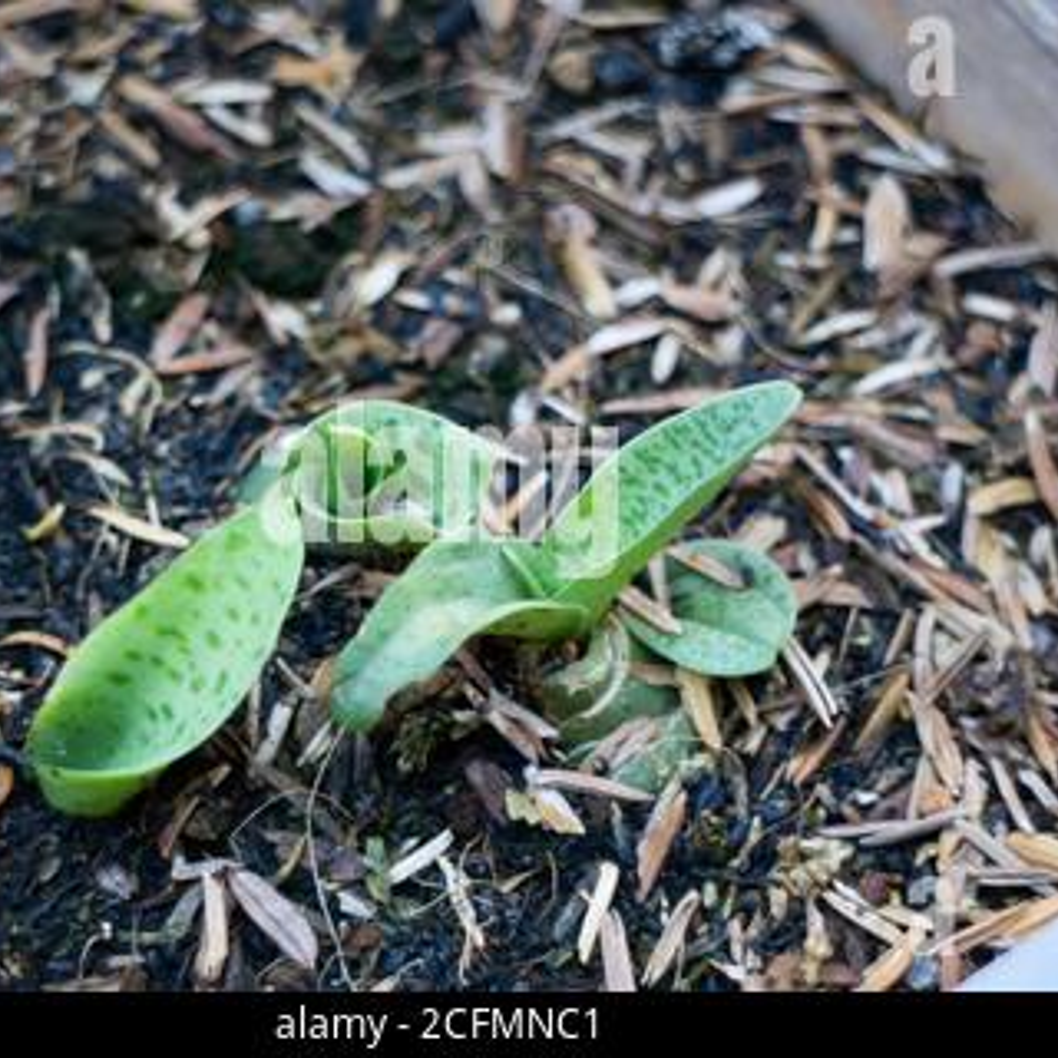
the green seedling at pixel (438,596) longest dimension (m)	0.06
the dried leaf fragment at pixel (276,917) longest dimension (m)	0.01
